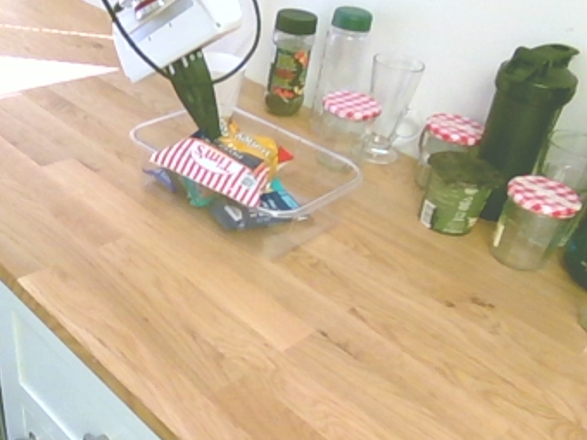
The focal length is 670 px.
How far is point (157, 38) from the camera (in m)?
0.77
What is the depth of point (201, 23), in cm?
71.0
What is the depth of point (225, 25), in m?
0.70
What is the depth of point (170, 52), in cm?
76.7
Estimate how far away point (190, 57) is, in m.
0.76
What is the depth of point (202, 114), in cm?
78.4
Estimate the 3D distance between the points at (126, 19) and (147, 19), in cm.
3.6
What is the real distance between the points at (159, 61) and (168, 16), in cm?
5.6
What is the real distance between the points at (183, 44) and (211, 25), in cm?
5.4
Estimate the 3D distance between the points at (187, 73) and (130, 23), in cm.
9.9
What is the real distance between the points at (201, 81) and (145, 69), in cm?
8.2
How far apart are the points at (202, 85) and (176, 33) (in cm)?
6.4
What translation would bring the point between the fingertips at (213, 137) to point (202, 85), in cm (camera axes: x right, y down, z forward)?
-1.2, -5.4, -2.7
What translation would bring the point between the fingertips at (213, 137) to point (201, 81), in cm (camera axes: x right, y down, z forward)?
-1.4, -5.7, -2.9
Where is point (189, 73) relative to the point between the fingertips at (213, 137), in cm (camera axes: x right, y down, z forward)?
-2.8, -6.6, -3.5
